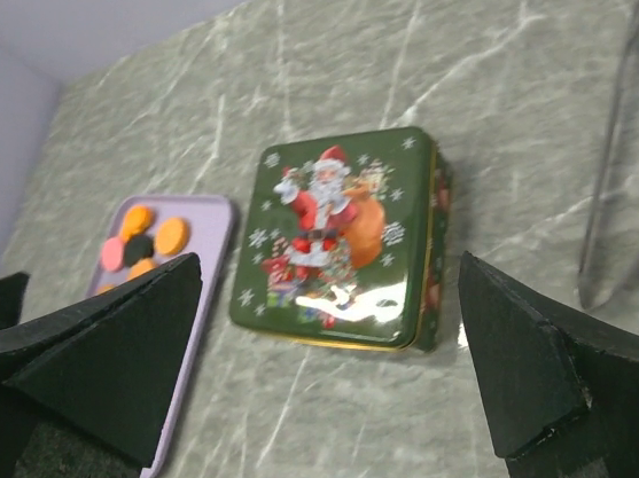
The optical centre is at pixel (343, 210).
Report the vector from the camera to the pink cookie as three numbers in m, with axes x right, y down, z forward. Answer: -0.300, 0.049, 0.586
